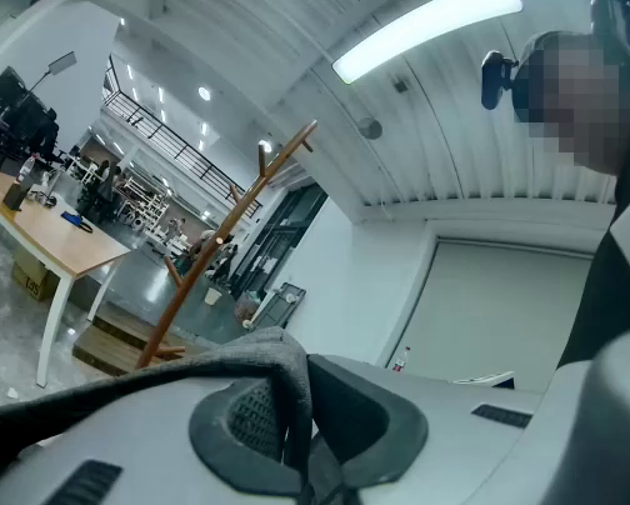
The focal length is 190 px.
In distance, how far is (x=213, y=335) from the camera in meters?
1.94

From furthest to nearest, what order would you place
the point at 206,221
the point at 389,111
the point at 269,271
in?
the point at 206,221 > the point at 269,271 > the point at 389,111

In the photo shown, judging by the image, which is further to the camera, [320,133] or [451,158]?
[320,133]

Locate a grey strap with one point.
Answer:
(269,365)

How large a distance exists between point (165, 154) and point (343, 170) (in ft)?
22.00

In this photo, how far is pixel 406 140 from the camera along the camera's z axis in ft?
5.23

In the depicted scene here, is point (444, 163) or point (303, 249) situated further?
point (303, 249)

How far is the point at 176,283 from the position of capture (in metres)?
0.43

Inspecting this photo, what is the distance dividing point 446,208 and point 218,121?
24.532 ft

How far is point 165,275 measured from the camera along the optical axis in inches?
113.74

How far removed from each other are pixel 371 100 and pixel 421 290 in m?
1.90

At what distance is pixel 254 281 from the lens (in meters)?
4.65

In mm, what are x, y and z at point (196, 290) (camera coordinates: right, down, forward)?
(-2377, 756, 3336)

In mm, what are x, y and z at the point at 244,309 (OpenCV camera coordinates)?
(-1324, 1070, 3298)

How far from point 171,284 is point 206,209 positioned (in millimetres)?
5453

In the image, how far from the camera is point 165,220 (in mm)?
6117

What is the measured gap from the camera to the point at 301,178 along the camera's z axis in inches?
241.35

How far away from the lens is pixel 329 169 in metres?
2.40
